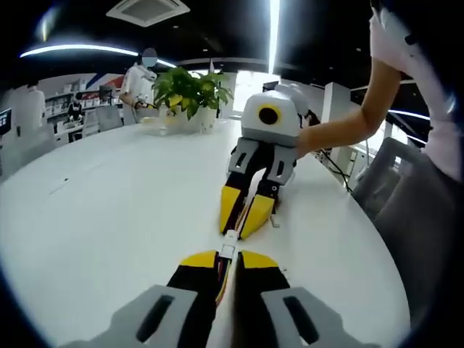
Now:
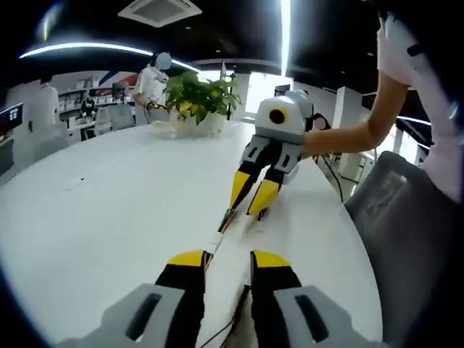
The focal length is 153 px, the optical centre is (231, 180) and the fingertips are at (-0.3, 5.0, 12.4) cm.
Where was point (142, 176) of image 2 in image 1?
[131, 173]
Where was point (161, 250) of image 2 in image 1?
[158, 250]
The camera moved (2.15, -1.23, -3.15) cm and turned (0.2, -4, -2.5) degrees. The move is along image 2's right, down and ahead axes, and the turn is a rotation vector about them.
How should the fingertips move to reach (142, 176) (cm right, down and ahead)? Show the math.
In image 1: (131, 173)
Lens distortion: too large to triangulate
Depth by eye ~ 29.6 cm
Right of the camera ~ -19.5 cm
Down from the camera ~ -0.8 cm
From the fingertips = (right, down, depth) - fingertips = (-19.5, -0.8, 29.6) - (-0.3, 5.0, 12.4) = (-19.2, -5.8, 17.2) cm
Is that point where the fingertips would close? no
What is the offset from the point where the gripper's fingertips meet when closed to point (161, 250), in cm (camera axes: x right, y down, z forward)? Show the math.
In image 1: (158, 250)
Lens distortion: too large to triangulate
Depth by eye ~ 14.8 cm
Right of the camera ~ -8.0 cm
Down from the camera ~ 8.0 cm
From the fingertips = (right, down, depth) - fingertips = (-8.0, 8.0, 14.8) - (-0.3, 5.0, 12.4) = (-7.7, 3.0, 2.4) cm
Is that point where the fingertips would close? no
